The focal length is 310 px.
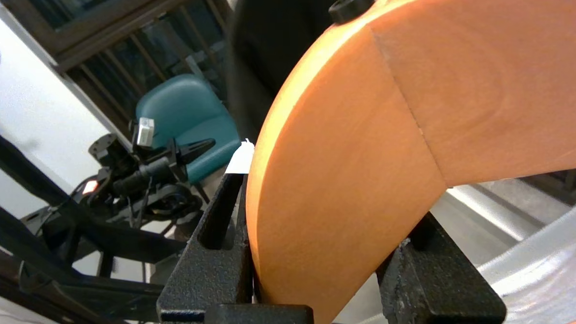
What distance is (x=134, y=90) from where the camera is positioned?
150.3 centimetres

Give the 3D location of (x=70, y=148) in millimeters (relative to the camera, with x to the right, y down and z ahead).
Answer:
(-1002, -64, 1404)

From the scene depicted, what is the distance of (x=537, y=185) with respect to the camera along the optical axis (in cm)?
93.7

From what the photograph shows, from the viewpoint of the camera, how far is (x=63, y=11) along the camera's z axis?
1289 millimetres

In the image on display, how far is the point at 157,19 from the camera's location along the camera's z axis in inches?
56.21

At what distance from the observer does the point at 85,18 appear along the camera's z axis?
4.336 ft

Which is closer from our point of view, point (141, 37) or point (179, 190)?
point (179, 190)

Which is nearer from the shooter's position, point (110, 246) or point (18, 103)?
point (110, 246)

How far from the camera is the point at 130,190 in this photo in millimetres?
602

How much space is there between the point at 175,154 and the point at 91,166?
113.1cm

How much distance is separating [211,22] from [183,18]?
13.2 centimetres

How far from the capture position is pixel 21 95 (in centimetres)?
124.2

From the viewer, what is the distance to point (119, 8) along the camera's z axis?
1354 mm

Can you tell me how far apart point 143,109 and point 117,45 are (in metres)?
0.303

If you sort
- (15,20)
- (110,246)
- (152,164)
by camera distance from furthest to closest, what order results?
(15,20), (152,164), (110,246)

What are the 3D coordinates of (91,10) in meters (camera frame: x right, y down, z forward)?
(-0.845, -0.652, 1.322)

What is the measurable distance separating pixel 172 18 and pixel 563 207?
1649 mm

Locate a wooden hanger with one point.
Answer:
[408,137]
